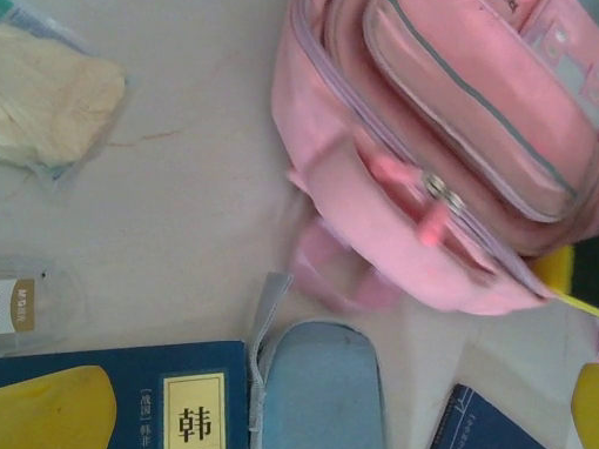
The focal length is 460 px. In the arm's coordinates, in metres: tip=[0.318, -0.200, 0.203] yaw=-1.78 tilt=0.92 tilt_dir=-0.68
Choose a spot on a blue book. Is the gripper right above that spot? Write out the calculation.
Blue book: pixel (181, 436)
Going straight down, the gripper lands at: (169, 385)
Gap right in the image ≈ 0.008 m
Gap up in the image ≈ -0.024 m
Image right, in the arm's axes = (cos(yaw), sin(yaw)) = (cos(-1.78), sin(-1.78)) = (-0.208, -0.978)
Image up, in the arm's axes = (-sin(yaw), cos(yaw)) = (0.978, -0.208)
Move = gap right × image right + gap up × image up = 0.008 × (-0.208, -0.978) + (-0.024) × (0.978, -0.208) = (-0.025, -0.003) m
Goal = tip + move = (0.318, -0.200) + (-0.025, -0.003) = (0.293, -0.203) m
Length of the move = √((-0.025)² + (-0.003)²) = 0.025 m
Lined up (within 0.02 m)? 0.025 ≥ 0.02, so no
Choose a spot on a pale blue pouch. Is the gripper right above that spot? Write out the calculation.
Pale blue pouch: pixel (316, 419)
Going straight down, the gripper lands at: (169, 385)
Gap right in the image ≈ 0.072 m
Gap up in the image ≈ -0.017 m
Image right, in the arm's axes = (cos(yaw), sin(yaw)) = (cos(-1.78), sin(-1.78)) = (-0.208, -0.978)
Image up, in the arm's axes = (-sin(yaw), cos(yaw)) = (0.978, -0.208)
Move = gap right × image right + gap up × image up = 0.072 × (-0.208, -0.978) + (-0.017) × (0.978, -0.208) = (-0.032, -0.067) m
Goal = tip + move = (0.318, -0.200) + (-0.032, -0.067) = (0.286, -0.267) m
Length of the move = √((-0.032)² + (-0.067)²) = 0.074 m
Lined up (within 0.02 m)? 0.074 ≥ 0.02, so no
